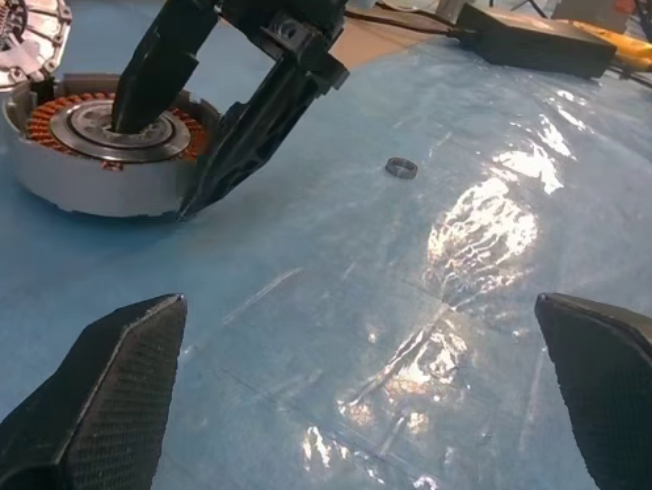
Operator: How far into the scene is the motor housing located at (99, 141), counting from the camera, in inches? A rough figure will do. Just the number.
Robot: 8
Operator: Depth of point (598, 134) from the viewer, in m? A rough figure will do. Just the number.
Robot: 0.50
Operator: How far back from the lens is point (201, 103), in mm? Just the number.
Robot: 259
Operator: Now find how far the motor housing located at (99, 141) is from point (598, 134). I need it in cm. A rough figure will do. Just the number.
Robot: 46
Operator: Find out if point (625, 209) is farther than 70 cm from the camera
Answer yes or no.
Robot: no
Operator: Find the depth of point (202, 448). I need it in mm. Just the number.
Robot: 138
